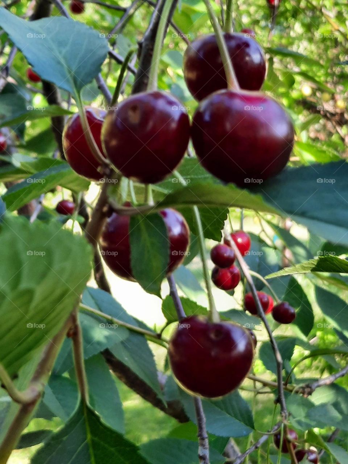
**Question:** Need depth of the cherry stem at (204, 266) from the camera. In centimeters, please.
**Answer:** 16.5 cm or so.

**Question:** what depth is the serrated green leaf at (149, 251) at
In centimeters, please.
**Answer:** It's about 16.3 cm away.

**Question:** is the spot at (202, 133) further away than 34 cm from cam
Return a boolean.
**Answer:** False

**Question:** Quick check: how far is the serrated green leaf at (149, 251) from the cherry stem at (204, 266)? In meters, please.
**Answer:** That's roughly 0.014 m.

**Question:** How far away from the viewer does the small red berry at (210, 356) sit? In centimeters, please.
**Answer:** It's 17.3 cm away.

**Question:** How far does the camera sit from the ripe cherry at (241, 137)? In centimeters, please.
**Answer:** Close to 13.8 cm.

